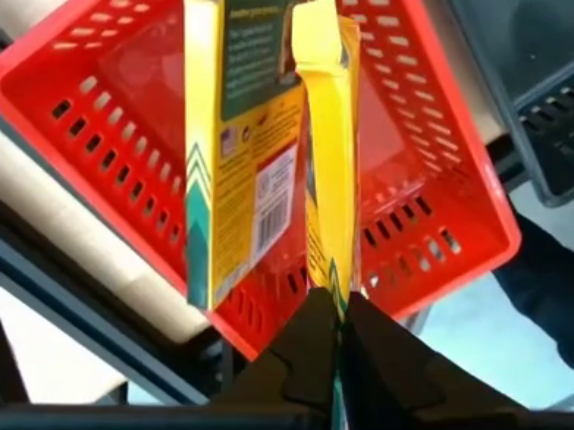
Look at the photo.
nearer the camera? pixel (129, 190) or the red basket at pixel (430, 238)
Closer: pixel (129, 190)
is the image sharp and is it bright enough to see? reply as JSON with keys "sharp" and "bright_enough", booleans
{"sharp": false, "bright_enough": true}
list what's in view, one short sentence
A red plastic basket, two yellow-and-green packages, a dark gripper and part of a dark grey bin.
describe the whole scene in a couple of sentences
A dark gripper reaches in from the bottom over a red plastic basket with slotted sides, with a thin yellow package at its tips. Another yellow and green box with a barcode stands next to it. Part of a dark grey bin shows at the upper right.
